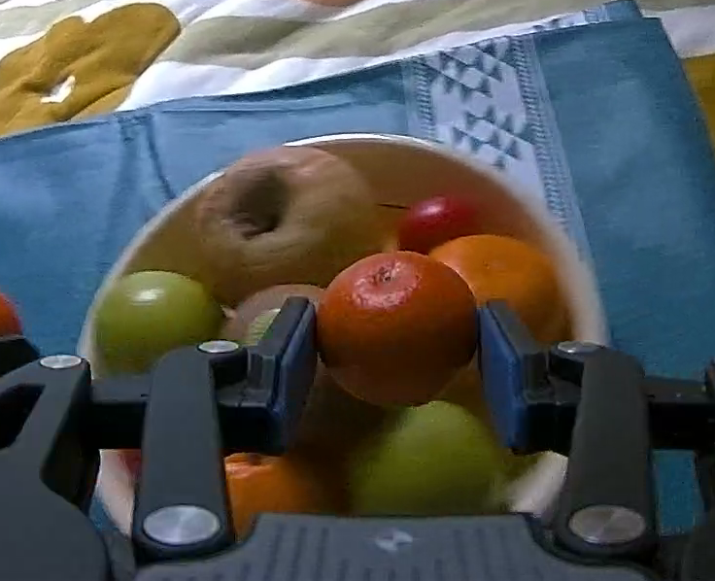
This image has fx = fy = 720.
Say the depth of the spot at pixel (97, 394).
Answer: Estimated at 9.5 centimeters.
Find the depth of the spot at pixel (436, 284).
Answer: I'd estimate 13.9 centimeters.
Can you see whether the spot at pixel (415, 297) or the spot at pixel (540, 339) is farther from the camera?
Answer: The spot at pixel (540, 339), it's more distant.
Could you check which is nearer to the camera, the spot at pixel (388, 343) or the spot at pixel (385, 537)?
Answer: That would be the spot at pixel (385, 537).
